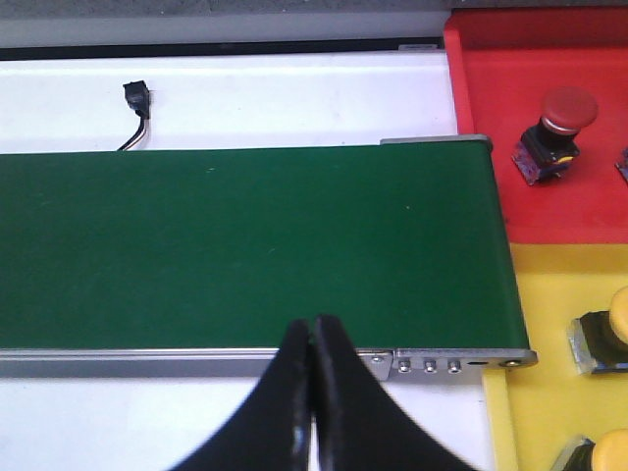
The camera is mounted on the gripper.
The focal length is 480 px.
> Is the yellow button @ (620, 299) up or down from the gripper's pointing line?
down
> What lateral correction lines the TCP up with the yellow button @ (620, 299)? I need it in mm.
170 right
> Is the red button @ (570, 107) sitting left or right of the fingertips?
right
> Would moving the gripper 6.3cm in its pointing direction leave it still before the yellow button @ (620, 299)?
Yes.
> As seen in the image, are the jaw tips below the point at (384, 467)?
No.
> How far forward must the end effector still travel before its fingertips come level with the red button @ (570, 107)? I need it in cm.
25.1
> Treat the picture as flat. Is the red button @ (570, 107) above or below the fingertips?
Above.
